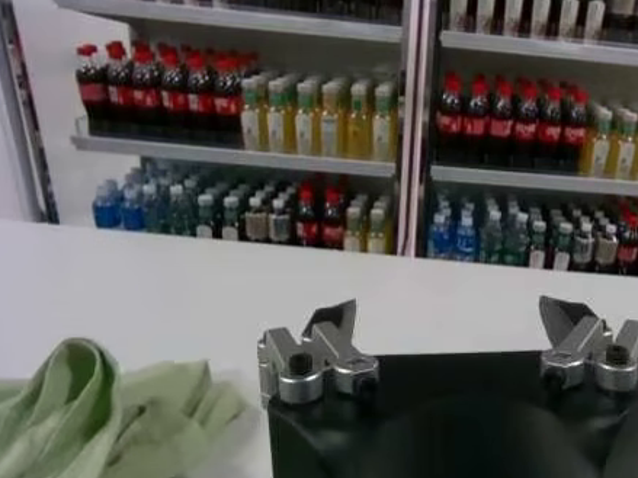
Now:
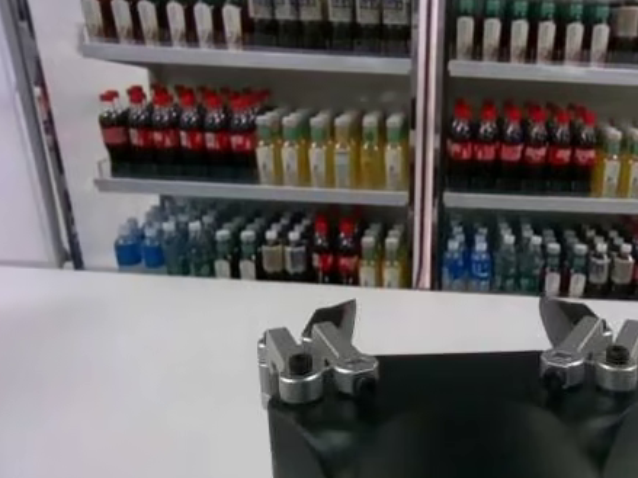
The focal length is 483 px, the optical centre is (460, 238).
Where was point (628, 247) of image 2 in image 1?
[613, 228]
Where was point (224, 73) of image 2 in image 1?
[209, 32]
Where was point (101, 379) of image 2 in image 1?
[73, 334]
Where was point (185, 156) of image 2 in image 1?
[167, 117]
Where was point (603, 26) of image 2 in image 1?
[599, 2]
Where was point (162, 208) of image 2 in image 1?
[142, 170]
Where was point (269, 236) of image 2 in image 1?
[253, 202]
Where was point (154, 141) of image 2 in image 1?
[135, 100]
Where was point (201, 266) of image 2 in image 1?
[182, 231]
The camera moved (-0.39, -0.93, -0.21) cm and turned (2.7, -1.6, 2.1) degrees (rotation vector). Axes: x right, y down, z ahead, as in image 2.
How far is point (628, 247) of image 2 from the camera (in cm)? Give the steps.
Match in image 1: (613, 228)
Lens distortion: small
Corrected for the turn = (613, 228) rotated by (-2.7, 1.6, -2.1) degrees = (628, 245)
Parallax in y = 245 - 247 = -2 px, too small to triangulate
Depth ≈ 145.1 cm
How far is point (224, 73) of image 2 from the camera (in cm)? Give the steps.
Match in image 1: (209, 32)
Lens distortion: small
Corrected for the turn = (209, 32) rotated by (-2.7, 1.6, -2.1) degrees = (224, 70)
Parallax in y = 70 - 73 = -3 px, too small to triangulate
Depth ≈ 159.4 cm
